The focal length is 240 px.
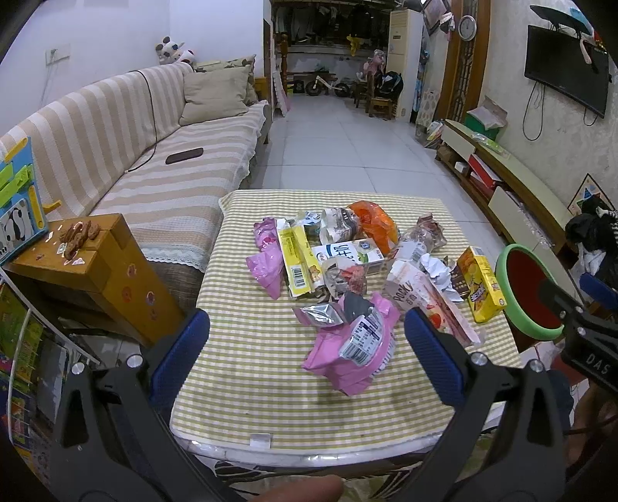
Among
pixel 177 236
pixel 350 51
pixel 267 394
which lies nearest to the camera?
pixel 267 394

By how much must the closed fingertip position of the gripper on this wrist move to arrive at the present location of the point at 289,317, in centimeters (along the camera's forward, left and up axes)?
(19.8, 2.6, -7.3)

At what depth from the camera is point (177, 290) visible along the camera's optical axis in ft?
1.424

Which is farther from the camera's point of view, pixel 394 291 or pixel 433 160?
pixel 433 160

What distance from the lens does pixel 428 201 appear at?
560 millimetres

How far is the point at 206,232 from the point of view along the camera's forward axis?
54.6 cm

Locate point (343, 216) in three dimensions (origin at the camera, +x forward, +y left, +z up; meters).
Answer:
(0.441, -0.067, 0.050)

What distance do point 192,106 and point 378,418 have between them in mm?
1705

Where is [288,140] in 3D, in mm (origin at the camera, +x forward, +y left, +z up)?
(1998, 178, 920)

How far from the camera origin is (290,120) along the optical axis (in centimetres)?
249.0

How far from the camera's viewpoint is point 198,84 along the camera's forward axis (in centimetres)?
121.5

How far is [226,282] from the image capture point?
0.364 meters

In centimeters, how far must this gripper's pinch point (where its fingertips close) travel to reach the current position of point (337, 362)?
13.2

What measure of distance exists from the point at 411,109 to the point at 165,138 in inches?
117.34

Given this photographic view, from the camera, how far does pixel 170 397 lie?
0.202 feet

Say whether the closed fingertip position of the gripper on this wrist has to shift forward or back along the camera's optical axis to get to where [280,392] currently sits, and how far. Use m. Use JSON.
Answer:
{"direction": "forward", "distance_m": 0.118}

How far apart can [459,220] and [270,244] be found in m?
1.324

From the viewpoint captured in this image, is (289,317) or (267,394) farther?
(289,317)

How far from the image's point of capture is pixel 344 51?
11.063ft

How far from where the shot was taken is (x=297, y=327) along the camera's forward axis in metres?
0.317

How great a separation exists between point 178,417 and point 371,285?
1.140 feet

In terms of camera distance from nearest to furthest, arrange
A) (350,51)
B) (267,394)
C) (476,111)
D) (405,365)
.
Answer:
(267,394), (405,365), (476,111), (350,51)

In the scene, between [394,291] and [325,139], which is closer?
[394,291]

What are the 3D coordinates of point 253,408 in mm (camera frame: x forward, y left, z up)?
(230, 66, -200)

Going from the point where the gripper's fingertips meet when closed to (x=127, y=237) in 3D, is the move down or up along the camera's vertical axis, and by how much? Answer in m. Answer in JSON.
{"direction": "up", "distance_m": 0.042}

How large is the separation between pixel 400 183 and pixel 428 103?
5.966 feet

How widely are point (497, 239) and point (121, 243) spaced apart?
1701 mm
